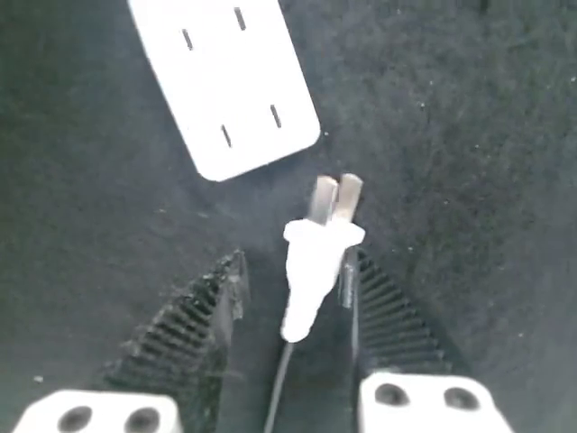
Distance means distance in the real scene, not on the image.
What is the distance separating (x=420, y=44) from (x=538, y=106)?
42 mm

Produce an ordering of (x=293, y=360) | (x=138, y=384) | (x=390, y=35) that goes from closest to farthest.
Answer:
(x=138, y=384), (x=390, y=35), (x=293, y=360)

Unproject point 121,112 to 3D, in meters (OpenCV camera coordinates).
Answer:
(-0.041, -0.025, 0.104)

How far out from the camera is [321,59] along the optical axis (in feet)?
0.35

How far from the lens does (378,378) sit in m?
0.08

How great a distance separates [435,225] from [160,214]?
82 mm

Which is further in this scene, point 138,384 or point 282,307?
point 282,307

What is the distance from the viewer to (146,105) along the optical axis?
0.10 metres

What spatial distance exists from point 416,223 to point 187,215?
0.07m

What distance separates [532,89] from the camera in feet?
0.39

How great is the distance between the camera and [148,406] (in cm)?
7.2

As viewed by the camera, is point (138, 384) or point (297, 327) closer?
point (138, 384)

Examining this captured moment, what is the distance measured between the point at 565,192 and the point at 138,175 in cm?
13.0

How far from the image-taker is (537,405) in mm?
156

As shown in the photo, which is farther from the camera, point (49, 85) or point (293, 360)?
point (293, 360)

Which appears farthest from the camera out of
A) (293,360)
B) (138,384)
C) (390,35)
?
(293,360)

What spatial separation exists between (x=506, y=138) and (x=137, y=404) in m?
0.12

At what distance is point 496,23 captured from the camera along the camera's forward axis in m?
0.11

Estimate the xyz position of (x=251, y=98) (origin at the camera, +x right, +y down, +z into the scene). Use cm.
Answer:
(-0.7, -2.4, 8.9)

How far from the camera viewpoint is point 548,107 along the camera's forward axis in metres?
0.12

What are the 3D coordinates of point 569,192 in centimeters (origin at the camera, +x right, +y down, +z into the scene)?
(9.1, -0.6, 13.0)

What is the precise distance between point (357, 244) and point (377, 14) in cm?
6.2

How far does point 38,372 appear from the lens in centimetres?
12.1
